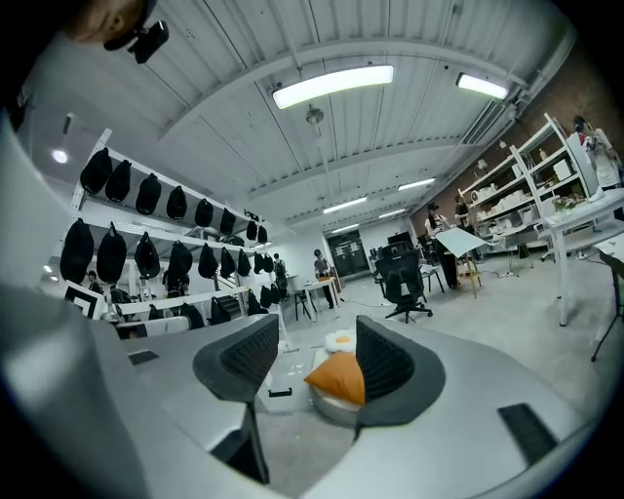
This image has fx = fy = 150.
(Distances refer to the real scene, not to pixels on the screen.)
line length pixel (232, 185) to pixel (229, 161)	1.7 ft
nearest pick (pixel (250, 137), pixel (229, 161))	pixel (250, 137)
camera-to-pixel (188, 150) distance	4.8 ft
